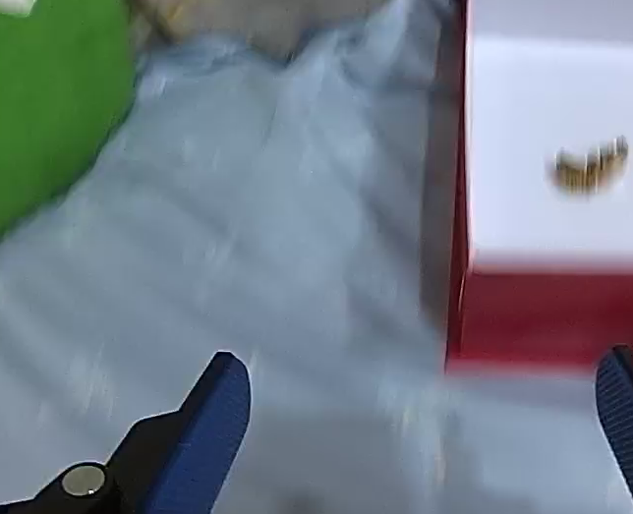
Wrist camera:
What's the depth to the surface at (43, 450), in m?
0.267

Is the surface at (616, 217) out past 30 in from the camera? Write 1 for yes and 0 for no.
0

